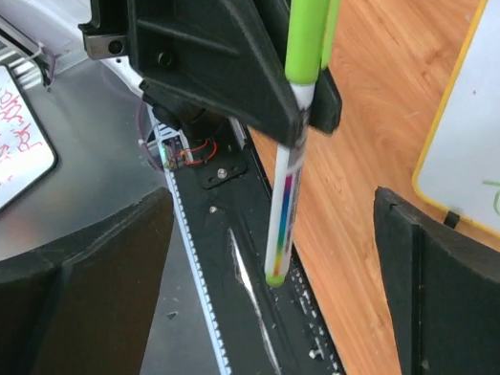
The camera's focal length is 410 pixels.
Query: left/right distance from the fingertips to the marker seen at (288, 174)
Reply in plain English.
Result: I need to move sideways to line up with the marker seen at (288, 174), and the move is 0.5cm right.
